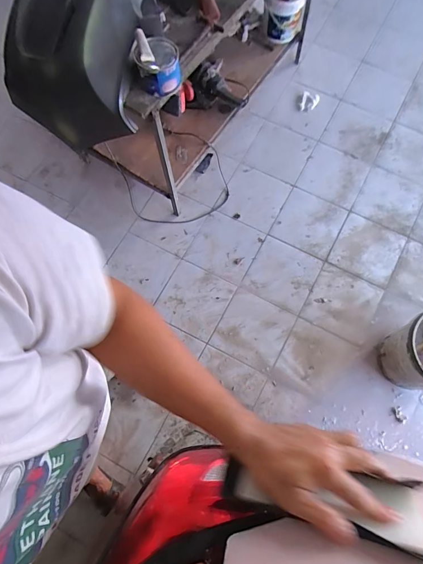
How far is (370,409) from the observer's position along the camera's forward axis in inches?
49.58

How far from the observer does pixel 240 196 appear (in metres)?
1.654

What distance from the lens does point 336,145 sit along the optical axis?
68.77 inches

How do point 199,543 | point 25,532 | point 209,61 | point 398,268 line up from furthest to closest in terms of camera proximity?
point 209,61 → point 398,268 → point 199,543 → point 25,532

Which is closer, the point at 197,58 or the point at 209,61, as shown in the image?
the point at 197,58

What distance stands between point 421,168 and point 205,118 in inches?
43.06

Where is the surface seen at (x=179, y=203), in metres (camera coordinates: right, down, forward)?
(-0.148, -0.372, 1.640)

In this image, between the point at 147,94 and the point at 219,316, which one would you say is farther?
the point at 219,316

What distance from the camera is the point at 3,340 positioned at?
0.195 metres

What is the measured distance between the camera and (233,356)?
1397 mm

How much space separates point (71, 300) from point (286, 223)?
1454mm

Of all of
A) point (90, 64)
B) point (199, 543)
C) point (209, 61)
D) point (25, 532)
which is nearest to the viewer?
point (25, 532)

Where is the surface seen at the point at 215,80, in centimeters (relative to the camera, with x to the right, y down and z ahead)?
(2.5, -93.8, 165.0)

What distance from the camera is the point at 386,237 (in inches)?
60.63

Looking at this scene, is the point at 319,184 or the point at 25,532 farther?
the point at 319,184

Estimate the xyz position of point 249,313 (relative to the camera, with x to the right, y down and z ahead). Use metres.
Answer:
(0.175, 0.147, 1.445)

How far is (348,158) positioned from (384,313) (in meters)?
0.814

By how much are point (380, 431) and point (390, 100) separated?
1673mm

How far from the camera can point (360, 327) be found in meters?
1.405

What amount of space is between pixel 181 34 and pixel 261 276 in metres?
0.939

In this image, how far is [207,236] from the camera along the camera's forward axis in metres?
1.592

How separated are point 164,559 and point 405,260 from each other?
1548 mm

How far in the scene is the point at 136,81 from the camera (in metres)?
1.107
